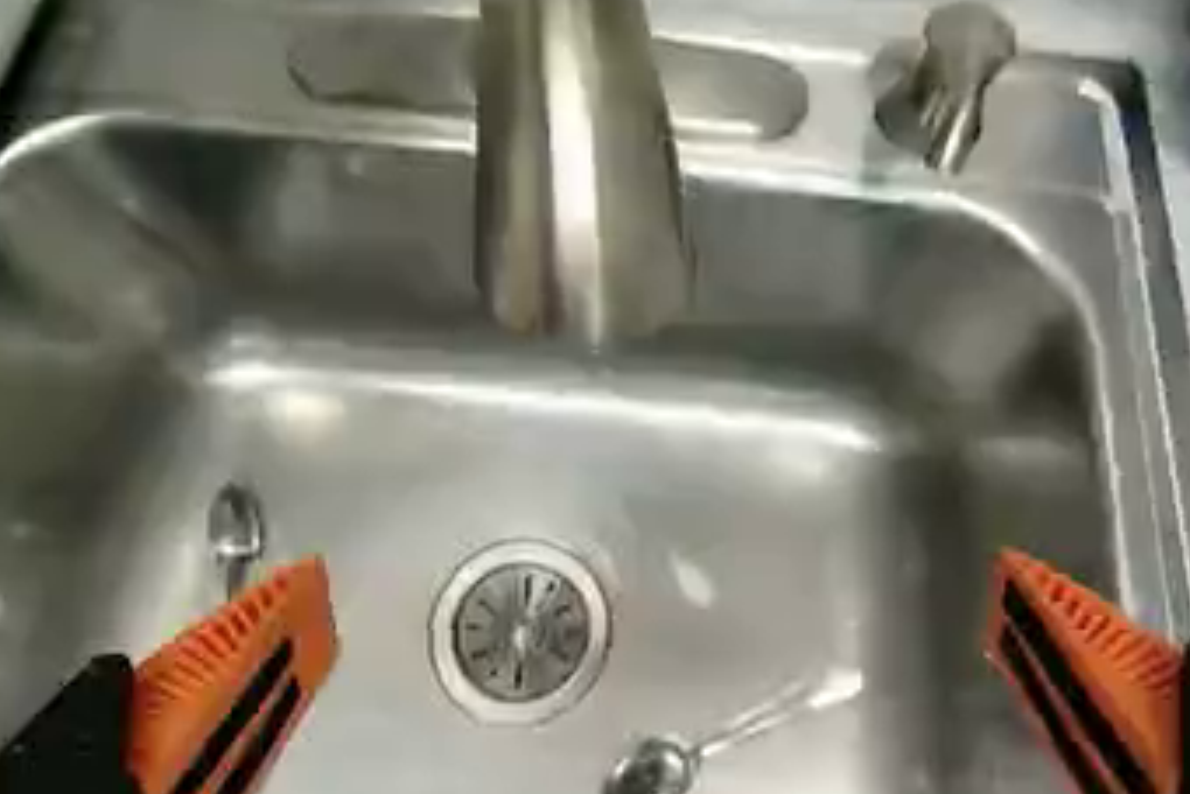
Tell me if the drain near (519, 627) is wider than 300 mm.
no

